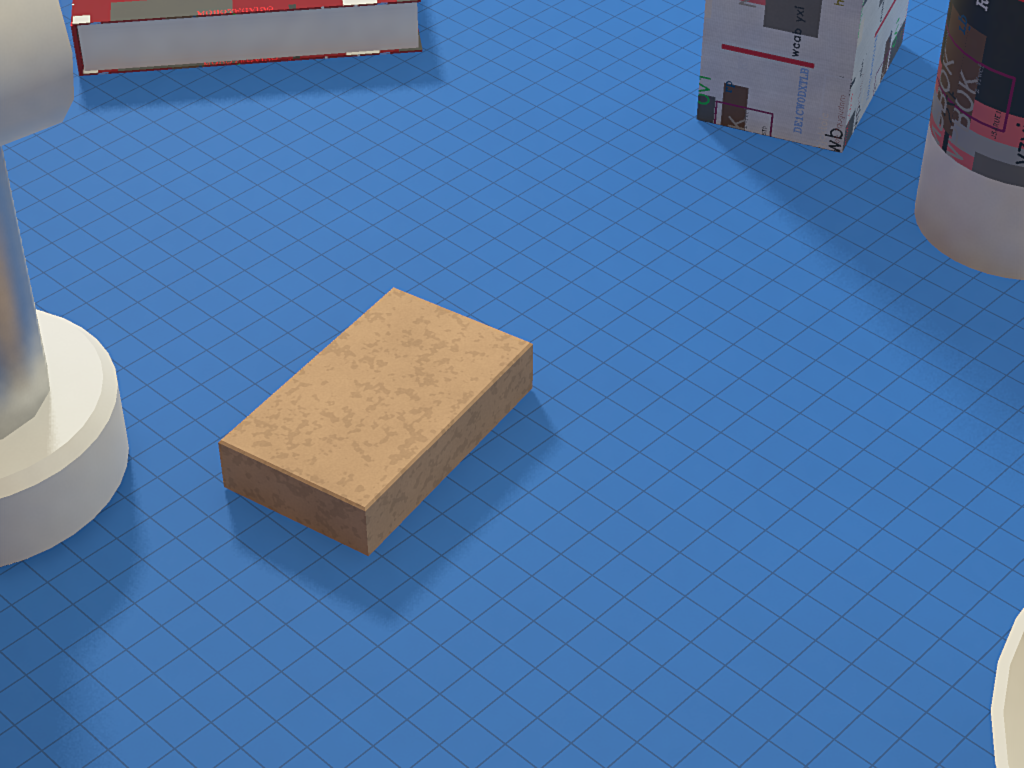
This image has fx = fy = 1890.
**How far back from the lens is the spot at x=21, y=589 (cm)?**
That's 57.2 centimeters.

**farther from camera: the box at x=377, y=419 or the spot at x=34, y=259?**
The spot at x=34, y=259.

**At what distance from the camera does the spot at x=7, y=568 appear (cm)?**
57.9 centimeters, roughly.

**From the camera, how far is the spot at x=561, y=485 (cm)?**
Approximately 60.7 centimeters.

